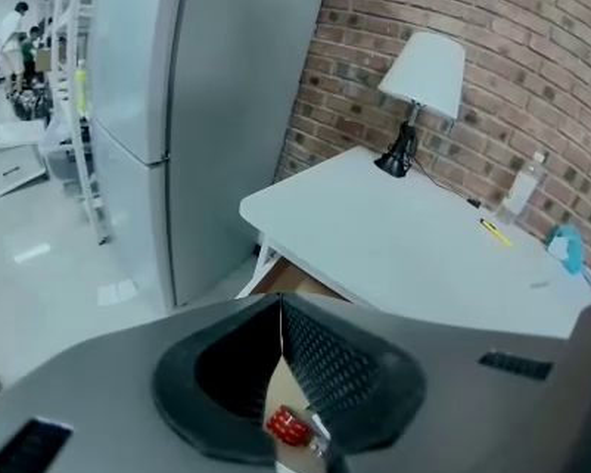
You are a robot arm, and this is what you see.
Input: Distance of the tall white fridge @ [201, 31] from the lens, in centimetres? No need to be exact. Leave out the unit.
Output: 29
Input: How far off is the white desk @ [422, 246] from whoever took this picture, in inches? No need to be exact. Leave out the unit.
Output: 13
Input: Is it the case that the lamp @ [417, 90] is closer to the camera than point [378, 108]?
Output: yes
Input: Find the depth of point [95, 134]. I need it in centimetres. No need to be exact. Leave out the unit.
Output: 52
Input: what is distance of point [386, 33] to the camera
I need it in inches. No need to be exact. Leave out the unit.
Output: 19
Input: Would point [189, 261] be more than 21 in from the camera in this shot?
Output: yes
